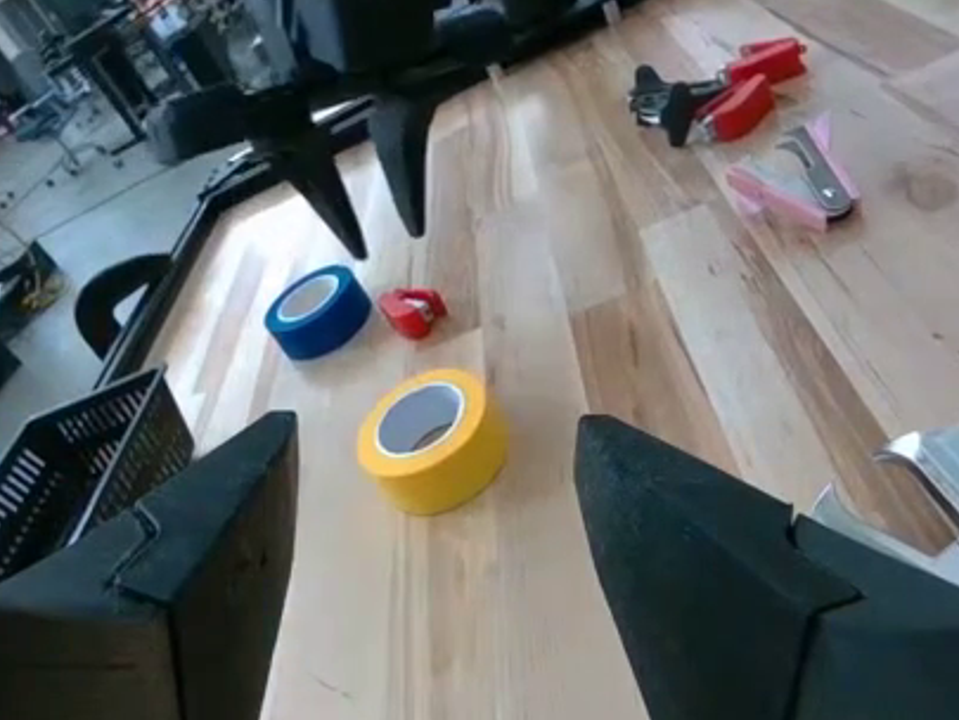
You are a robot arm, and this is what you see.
How far are the gripper fingertips from the yellow tape roll at (432,448)? Write numbers in words.
Answer:
Eight inches.
Quick one: is the blue tape roll at (316,318) leftward of the tool tip? Return a boolean.
Answer:
True
